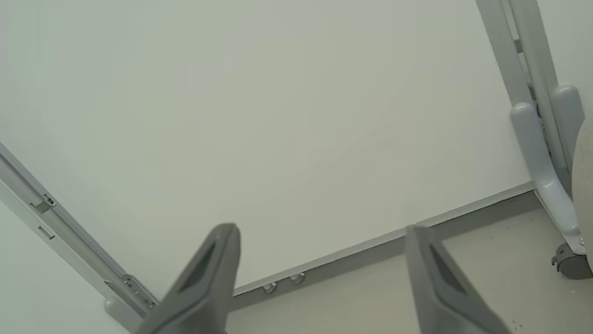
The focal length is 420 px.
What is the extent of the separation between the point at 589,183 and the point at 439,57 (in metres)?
0.347

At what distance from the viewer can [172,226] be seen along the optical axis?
0.954 m

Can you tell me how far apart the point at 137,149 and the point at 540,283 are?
0.793m

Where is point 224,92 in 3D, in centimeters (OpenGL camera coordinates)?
(-13.1, 13.6, -78.3)

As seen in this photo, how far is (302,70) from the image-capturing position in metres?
0.742

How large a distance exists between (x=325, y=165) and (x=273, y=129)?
4.82 inches

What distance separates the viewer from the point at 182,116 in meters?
0.820

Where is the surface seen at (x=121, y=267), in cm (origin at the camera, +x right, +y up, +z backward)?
(-44.3, -25.5, -104.3)

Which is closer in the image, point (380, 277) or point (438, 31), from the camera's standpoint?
point (438, 31)

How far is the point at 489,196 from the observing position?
2.607 ft

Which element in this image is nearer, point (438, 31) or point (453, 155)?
point (438, 31)

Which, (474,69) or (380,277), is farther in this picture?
(380,277)

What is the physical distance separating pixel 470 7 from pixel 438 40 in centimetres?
6.4

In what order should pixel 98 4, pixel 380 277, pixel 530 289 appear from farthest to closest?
pixel 380 277 > pixel 98 4 > pixel 530 289

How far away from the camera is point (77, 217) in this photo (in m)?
0.985

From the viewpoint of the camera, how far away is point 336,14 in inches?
27.24

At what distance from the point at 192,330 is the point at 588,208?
48.9 cm

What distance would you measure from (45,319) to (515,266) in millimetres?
902

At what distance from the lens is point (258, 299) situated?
1074mm

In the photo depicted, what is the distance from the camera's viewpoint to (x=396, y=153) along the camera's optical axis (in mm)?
786

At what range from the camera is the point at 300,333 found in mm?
876

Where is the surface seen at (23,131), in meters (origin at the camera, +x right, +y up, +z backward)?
(-0.577, 0.075, -0.892)

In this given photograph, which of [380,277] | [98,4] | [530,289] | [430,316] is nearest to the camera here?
[430,316]
